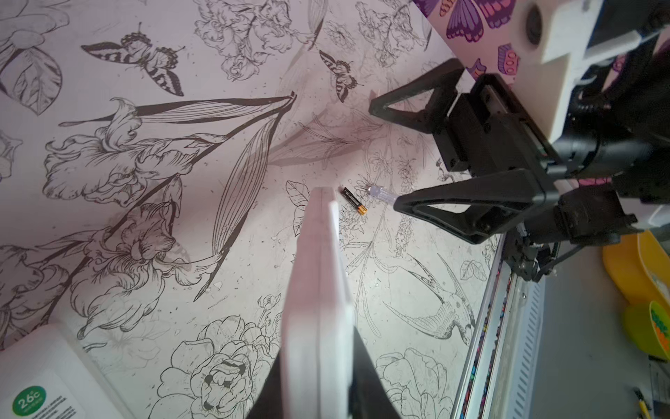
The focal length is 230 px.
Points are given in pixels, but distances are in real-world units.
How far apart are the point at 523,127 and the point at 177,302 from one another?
31.1 centimetres

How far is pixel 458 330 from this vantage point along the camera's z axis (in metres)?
0.349

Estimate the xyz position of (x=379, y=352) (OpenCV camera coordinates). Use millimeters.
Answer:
(71, 169, 288)

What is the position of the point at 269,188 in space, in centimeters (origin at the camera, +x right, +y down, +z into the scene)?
(-6.3, -1.9, 28.5)

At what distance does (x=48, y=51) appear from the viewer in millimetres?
230

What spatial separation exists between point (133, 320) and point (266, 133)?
0.224 metres

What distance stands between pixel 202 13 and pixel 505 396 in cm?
66.2

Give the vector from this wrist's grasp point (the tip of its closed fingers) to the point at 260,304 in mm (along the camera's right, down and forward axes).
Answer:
(-63, 47, 153)

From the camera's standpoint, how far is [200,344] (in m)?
0.217

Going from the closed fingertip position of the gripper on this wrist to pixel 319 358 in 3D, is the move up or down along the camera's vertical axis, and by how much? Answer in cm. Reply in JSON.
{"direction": "up", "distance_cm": 2.2}

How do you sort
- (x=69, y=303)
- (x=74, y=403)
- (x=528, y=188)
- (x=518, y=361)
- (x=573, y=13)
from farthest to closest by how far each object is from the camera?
(x=518, y=361) → (x=69, y=303) → (x=74, y=403) → (x=528, y=188) → (x=573, y=13)

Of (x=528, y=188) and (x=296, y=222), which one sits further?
(x=296, y=222)

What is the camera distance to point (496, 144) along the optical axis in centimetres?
17.3

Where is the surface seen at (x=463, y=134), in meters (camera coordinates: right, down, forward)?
(0.130, -0.060, 0.215)

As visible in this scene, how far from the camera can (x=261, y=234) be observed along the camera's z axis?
0.267 m

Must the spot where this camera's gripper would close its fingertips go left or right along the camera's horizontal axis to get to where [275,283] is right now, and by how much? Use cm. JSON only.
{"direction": "left", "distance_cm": 5.0}

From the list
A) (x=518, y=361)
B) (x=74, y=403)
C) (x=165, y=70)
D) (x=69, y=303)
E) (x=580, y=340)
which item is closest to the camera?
(x=74, y=403)

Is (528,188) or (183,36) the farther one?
(183,36)

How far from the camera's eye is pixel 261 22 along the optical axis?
350mm

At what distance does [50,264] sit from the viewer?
191 mm

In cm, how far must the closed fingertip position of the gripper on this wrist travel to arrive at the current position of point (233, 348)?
17.5

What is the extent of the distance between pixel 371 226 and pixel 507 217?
0.186m

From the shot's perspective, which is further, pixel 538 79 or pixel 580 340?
pixel 580 340

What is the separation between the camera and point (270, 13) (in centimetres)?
36.3

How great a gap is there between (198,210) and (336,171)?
0.180m

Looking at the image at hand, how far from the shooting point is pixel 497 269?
1.389 ft

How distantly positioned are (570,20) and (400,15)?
522 millimetres
